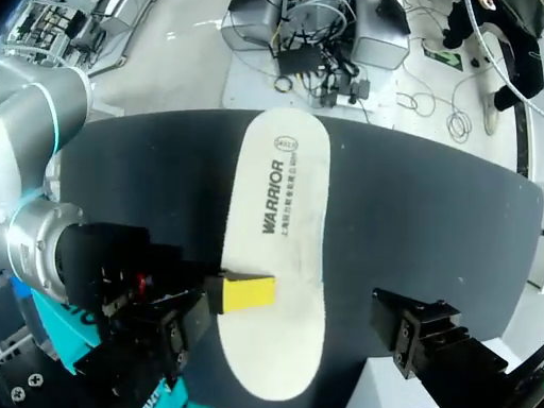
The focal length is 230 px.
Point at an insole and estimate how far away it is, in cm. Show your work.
Pixel: (273, 342)
Edges: (223, 252), (321, 255)
Size in the image = √((321 - 223)² + (255 - 252)²) = 98 px
Real size ≈ 7.0 cm
Depth = focal length · real size / size in the image = 230 · 7.0 / 98 = 16.4 cm
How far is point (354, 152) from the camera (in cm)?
28.7
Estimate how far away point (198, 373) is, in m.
0.379
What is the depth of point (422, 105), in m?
0.914
